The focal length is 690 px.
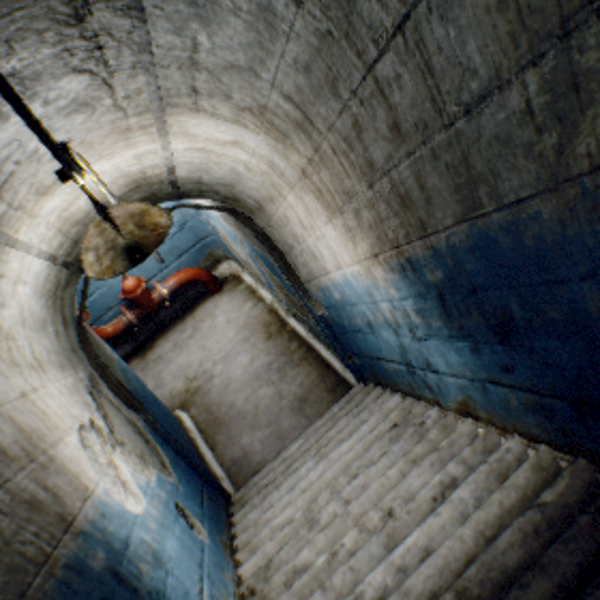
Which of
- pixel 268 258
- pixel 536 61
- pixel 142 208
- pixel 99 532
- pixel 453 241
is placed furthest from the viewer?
pixel 268 258

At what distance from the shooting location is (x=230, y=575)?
15.0 ft

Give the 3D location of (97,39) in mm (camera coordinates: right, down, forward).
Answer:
(-614, -802, 2044)

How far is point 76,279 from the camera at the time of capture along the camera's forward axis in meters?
4.84

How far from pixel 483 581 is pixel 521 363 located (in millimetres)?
854

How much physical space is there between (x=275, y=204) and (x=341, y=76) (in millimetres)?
2318

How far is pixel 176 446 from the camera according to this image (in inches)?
237

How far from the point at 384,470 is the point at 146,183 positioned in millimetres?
2373

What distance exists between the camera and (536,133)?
4.96 feet

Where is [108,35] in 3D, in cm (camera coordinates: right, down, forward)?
(-58, -81, 204)

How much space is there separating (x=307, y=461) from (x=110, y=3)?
4.55 metres

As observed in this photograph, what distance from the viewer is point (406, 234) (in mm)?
2758

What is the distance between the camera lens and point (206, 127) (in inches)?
127

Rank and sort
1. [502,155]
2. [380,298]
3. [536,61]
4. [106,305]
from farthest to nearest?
[106,305]
[380,298]
[502,155]
[536,61]

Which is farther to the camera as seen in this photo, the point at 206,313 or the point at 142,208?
the point at 206,313

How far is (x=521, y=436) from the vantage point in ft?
11.3

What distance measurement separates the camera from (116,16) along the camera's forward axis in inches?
76.3

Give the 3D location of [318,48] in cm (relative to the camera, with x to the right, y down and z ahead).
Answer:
(6, -78, 203)

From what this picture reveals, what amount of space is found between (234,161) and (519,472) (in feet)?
7.18

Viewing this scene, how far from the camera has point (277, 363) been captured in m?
7.85

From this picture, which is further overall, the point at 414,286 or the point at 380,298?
the point at 380,298

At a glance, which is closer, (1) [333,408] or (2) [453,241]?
(2) [453,241]

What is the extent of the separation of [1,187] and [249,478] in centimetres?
488
